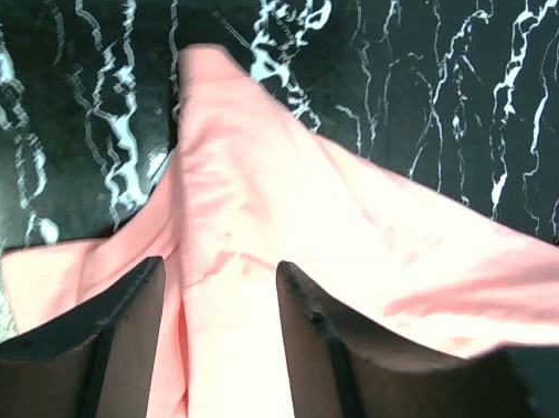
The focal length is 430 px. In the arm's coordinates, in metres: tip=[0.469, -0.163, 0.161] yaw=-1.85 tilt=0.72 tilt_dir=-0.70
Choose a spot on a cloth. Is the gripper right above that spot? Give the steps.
Cloth: pixel (254, 193)
Where the gripper would land: (147, 197)
Gap right in the picture: about 0.067 m
Gap up in the picture: about 0.003 m
Picture right, in the arm's axes = (cos(yaw), sin(yaw)) = (cos(-1.85), sin(-1.85)) = (-0.276, -0.961)
Picture up, in the arm's axes = (-sin(yaw), cos(yaw)) = (0.961, -0.276)
Move = gap right * picture right + gap up * picture up = 0.067 * (-0.276, -0.961) + 0.003 * (0.961, -0.276) = (-0.016, -0.065) m
New position = tip + move = (0.469, -0.163) + (-0.016, -0.065) = (0.453, -0.228) m
Length of the move = sqrt((-0.016)^2 + (-0.065)^2) = 0.067 m
Lined up (within 0.02 m)? 0.067 >= 0.02, so no
